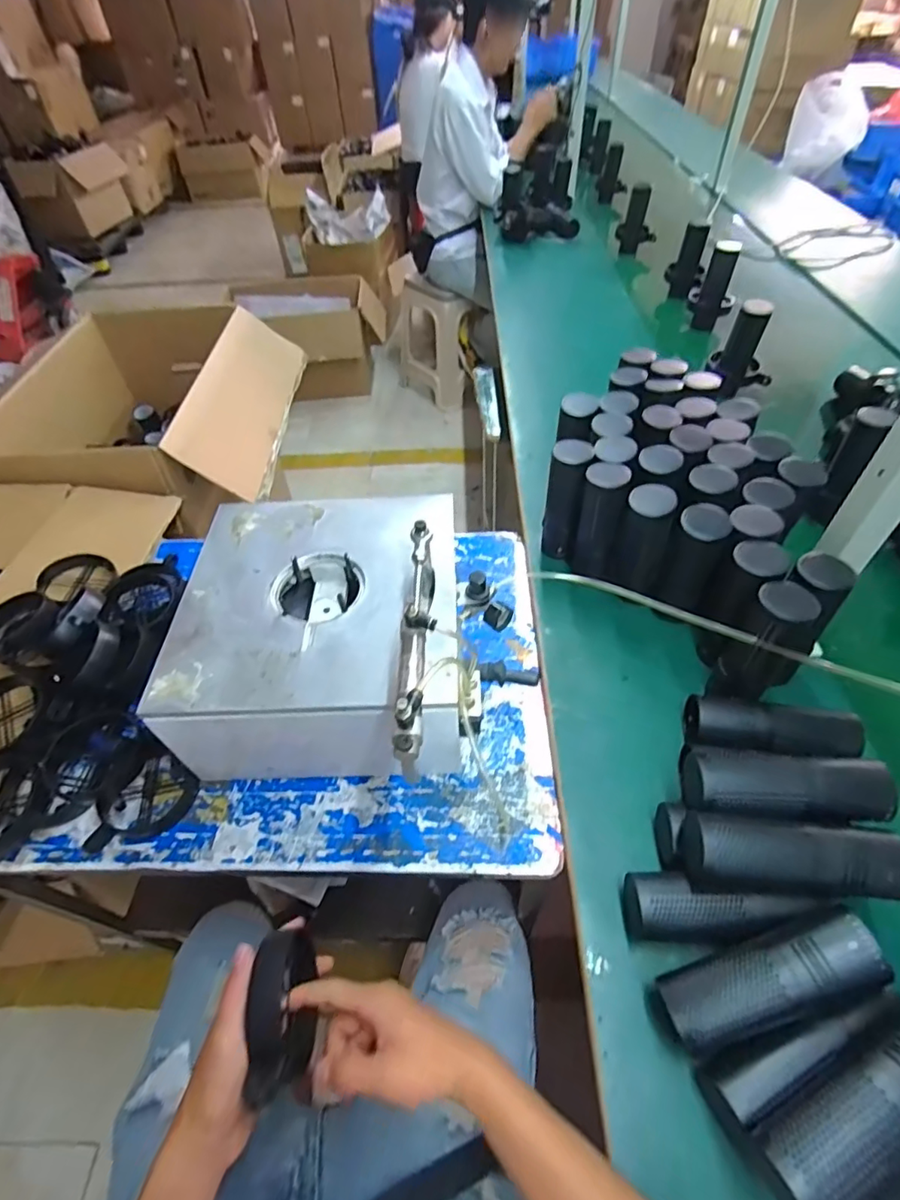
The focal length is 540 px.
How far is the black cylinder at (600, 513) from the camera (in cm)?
70.2
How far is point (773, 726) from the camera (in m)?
0.546
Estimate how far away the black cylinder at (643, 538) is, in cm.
67.8
